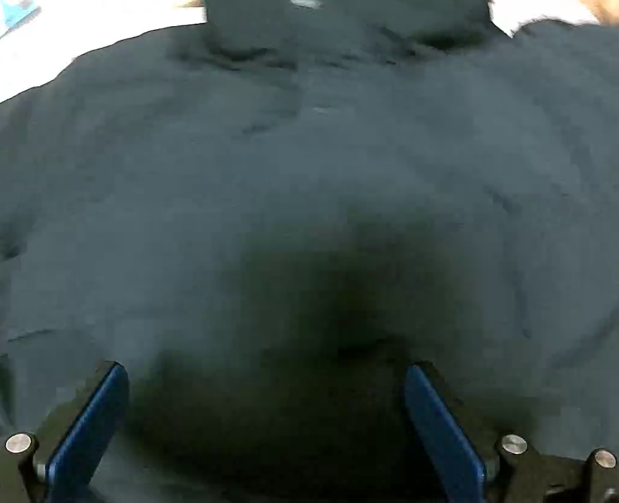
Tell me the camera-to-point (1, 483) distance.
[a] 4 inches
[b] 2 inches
b
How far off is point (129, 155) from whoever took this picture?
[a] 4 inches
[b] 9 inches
b
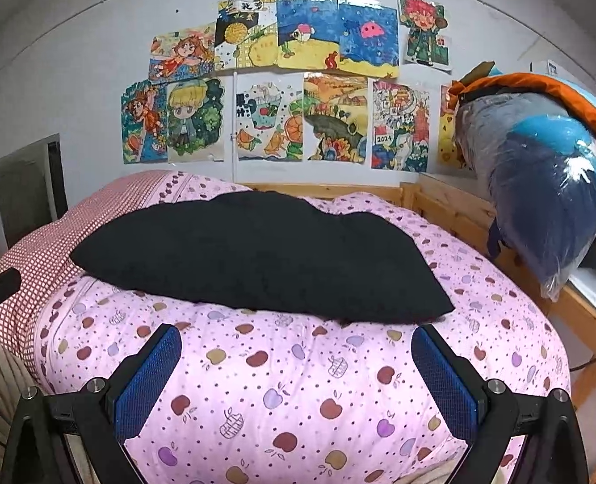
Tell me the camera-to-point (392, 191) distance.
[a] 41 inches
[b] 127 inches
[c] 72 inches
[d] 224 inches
a
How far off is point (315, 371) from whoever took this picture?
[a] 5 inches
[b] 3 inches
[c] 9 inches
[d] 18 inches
c
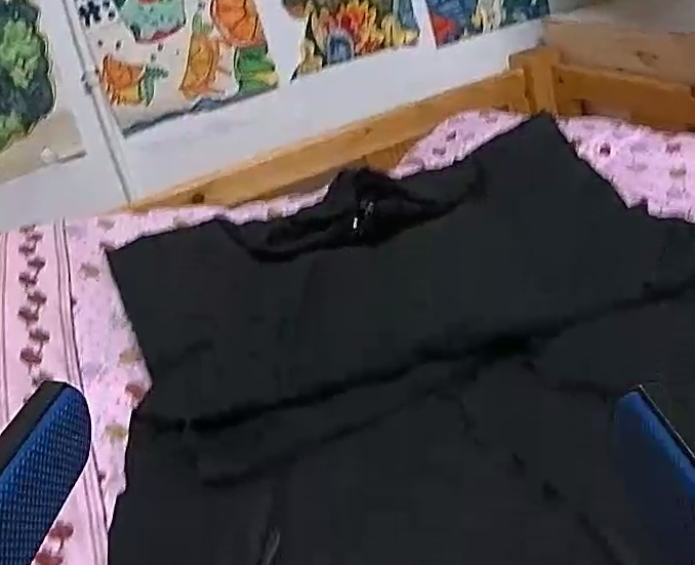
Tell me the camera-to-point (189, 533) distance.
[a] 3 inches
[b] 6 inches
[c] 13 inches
c
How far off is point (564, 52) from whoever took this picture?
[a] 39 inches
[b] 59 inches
a
